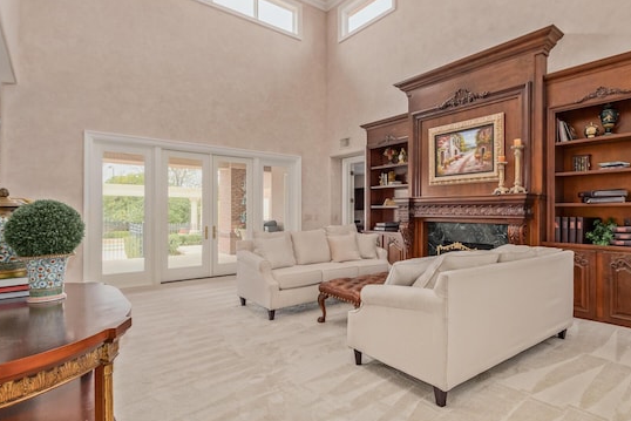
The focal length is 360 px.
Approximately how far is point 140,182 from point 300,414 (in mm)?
4989

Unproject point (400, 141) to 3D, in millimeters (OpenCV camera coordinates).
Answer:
(1477, -1196, 6105)

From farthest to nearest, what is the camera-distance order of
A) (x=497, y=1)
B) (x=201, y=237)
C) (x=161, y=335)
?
(x=201, y=237) > (x=497, y=1) > (x=161, y=335)

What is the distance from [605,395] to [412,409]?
126 centimetres

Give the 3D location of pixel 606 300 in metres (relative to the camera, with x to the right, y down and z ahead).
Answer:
(3.03, 0.94, 3.53)

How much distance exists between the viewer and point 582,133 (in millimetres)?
4008

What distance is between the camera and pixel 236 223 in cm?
691

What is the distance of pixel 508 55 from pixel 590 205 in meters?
2.05

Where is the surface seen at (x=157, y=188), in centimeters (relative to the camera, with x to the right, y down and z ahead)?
(-256, -37, 606)

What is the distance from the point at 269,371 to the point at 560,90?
426 centimetres

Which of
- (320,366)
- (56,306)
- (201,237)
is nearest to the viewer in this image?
(56,306)

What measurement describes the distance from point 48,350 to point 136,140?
18.1 ft

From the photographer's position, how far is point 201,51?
635cm

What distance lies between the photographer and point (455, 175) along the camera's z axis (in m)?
4.97

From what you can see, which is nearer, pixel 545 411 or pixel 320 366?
pixel 545 411

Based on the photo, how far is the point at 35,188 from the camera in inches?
202

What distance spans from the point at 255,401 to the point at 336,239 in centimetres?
279

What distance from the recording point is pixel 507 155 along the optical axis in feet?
14.4

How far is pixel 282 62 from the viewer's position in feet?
24.1

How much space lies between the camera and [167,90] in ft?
19.8

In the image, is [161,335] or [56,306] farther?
[161,335]

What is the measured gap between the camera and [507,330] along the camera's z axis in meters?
2.46
